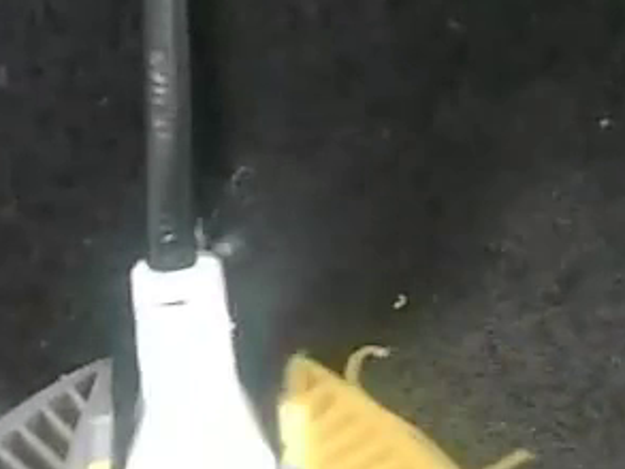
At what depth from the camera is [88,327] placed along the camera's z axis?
111 mm

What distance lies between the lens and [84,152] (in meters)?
0.10

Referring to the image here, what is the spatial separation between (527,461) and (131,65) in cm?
8.1

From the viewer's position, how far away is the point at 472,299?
0.404 ft

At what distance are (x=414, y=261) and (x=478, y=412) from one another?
0.03 metres

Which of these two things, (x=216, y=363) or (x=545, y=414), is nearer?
(x=216, y=363)

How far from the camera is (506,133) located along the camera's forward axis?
0.11 m

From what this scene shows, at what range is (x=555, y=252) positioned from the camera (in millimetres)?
122

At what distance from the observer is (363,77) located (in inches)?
4.14

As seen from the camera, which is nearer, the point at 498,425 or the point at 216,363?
the point at 216,363

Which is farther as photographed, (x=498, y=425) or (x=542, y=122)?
(x=498, y=425)

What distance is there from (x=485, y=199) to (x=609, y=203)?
1.6cm

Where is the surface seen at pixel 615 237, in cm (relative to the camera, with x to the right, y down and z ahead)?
(3.7, 0.0, 12.3)

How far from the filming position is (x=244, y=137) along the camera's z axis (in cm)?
10.6

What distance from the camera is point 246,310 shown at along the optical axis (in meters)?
0.12

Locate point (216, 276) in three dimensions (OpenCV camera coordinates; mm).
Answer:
(-11, 5, 112)

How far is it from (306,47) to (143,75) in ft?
0.06
